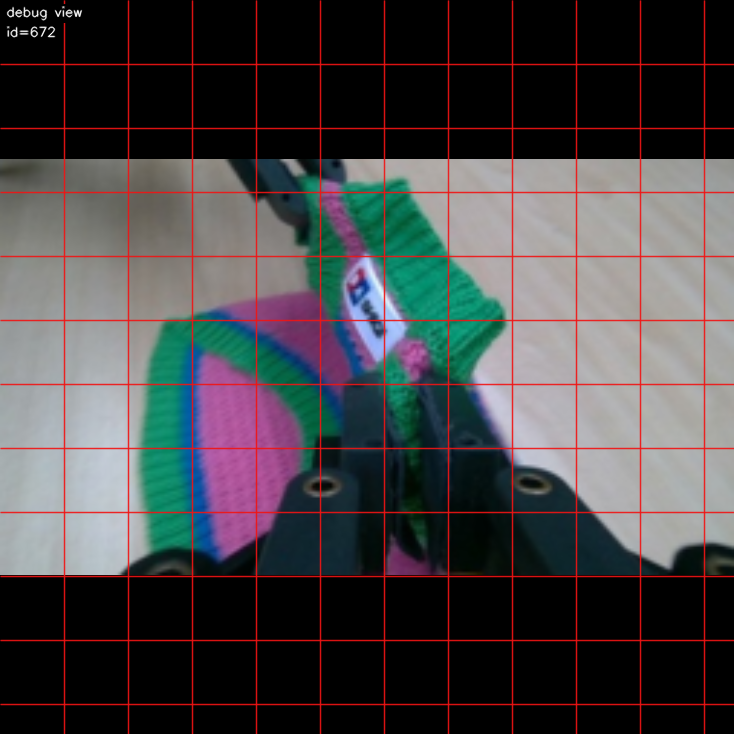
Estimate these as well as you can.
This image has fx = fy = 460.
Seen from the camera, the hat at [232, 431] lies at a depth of 7.8 inches.
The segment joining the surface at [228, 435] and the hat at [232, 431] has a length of 0.1 inches.
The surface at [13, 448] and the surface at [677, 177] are 18.9 inches apart.
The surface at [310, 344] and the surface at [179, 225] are 5.1 inches apart.
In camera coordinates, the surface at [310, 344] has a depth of 8.9 inches.
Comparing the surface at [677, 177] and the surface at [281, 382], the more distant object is the surface at [677, 177].
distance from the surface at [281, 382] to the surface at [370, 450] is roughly 5.7 inches
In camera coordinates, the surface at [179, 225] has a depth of 11.2 inches.
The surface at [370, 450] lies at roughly 3.0 inches from the camera.
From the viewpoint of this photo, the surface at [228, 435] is 7.7 inches away.
